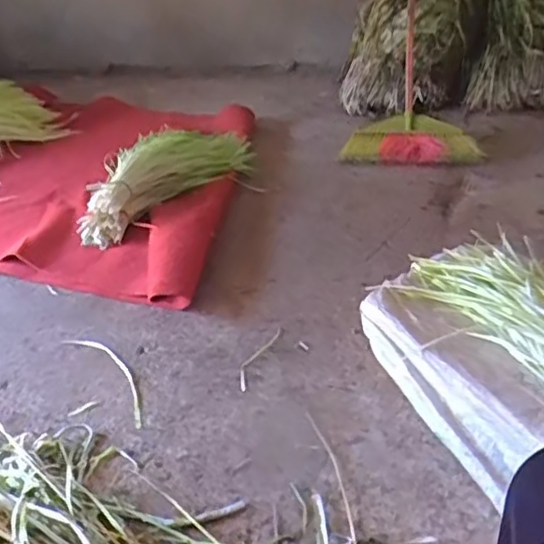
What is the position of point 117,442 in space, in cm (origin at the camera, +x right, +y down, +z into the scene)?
(-25.3, 28.0, 101.8)

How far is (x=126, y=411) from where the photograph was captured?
1078 mm

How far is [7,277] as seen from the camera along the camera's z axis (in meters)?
1.489

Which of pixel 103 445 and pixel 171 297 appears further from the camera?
pixel 171 297

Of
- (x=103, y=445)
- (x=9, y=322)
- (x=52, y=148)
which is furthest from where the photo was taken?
(x=52, y=148)

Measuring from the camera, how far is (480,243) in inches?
44.71

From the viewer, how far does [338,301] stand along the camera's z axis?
4.251 feet

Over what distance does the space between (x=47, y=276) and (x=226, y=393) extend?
625 millimetres

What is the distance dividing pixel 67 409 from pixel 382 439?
0.551 m

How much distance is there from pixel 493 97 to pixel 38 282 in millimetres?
1300

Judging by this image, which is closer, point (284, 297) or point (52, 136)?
point (284, 297)

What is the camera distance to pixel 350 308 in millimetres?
1265

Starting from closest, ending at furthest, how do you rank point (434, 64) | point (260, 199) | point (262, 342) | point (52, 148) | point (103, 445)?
1. point (103, 445)
2. point (262, 342)
3. point (260, 199)
4. point (434, 64)
5. point (52, 148)

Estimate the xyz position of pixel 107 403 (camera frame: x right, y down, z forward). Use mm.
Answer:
(-291, 233, 1101)

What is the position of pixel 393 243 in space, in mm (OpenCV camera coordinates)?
(288, -68, 1463)

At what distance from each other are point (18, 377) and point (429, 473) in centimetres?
76.6

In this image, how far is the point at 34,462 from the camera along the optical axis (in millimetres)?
971

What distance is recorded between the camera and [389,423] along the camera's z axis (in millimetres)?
1005

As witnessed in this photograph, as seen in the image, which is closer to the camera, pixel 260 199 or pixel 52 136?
pixel 260 199

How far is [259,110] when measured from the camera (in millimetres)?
2632

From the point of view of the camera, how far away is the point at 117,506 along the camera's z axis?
35.57 inches

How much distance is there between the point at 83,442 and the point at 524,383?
0.693 meters

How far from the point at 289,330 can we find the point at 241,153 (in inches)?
30.43
